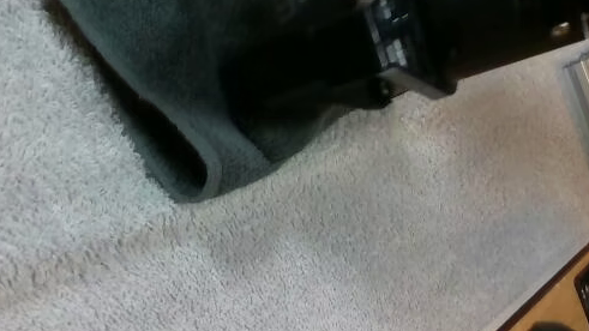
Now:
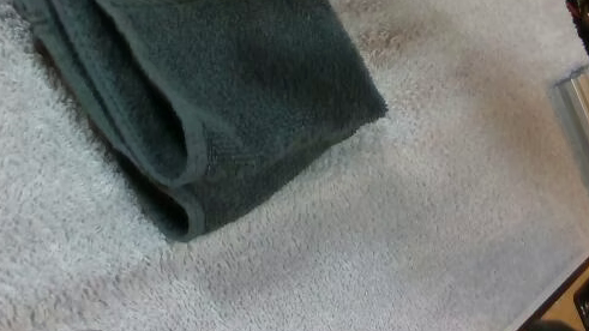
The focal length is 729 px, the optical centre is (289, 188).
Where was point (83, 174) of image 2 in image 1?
[87, 136]
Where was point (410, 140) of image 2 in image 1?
[418, 116]
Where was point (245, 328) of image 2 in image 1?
[246, 297]
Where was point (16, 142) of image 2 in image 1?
[20, 100]
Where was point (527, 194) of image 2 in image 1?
[532, 176]
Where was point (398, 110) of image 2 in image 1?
hidden
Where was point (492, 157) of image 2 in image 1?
[499, 137]
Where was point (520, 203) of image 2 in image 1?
[524, 184]
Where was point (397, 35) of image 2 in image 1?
hidden
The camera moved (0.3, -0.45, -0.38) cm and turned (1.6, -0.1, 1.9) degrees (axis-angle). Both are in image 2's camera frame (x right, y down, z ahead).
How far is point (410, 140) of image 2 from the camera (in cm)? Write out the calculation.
Match in image 1: (418, 116)
Lens distortion: small
Corrected for the turn = (418, 116) rotated by (-1.6, 0.1, -1.9) degrees = (417, 132)
Shift in y = 132 - 140 = -8 px, too small to triangulate
Depth ≈ 43.0 cm
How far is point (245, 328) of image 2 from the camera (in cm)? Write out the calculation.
Match in image 1: (246, 297)
Lens distortion: small
Corrected for the turn = (246, 297) rotated by (-1.6, 0.1, -1.9) degrees = (251, 319)
Shift in y = 319 - 328 = -9 px, too small to triangulate
Depth ≈ 32.1 cm
